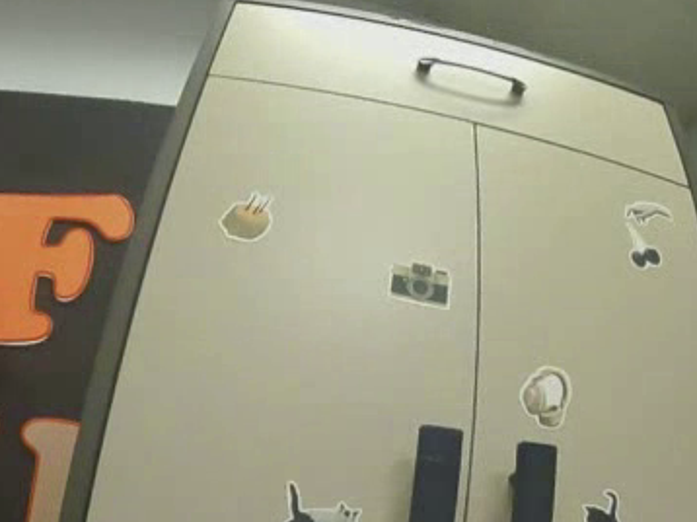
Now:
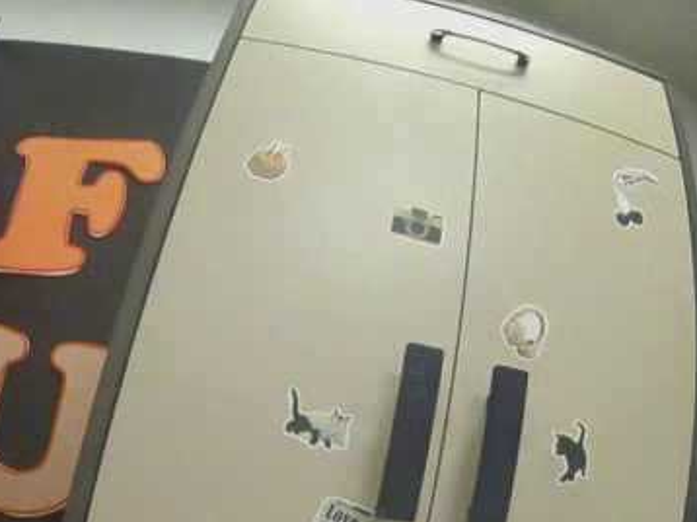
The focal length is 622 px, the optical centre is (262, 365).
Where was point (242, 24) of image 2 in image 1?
[209, 62]
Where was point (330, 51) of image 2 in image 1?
[308, 87]
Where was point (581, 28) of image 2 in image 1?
[564, 48]
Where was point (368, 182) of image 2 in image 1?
[360, 235]
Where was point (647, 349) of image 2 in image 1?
[675, 403]
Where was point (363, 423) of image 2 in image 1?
[373, 517]
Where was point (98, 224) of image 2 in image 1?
[65, 288]
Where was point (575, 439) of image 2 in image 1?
[606, 510]
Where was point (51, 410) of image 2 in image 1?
[25, 490]
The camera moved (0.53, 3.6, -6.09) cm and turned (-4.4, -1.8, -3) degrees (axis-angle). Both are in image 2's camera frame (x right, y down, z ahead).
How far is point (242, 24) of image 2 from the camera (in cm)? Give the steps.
In image 1: (209, 62)
Lens distortion: too large to triangulate
Depth ~ 55.6 cm
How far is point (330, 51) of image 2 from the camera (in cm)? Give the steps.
In image 1: (308, 87)
Lens distortion: too large to triangulate
Depth ~ 54.6 cm
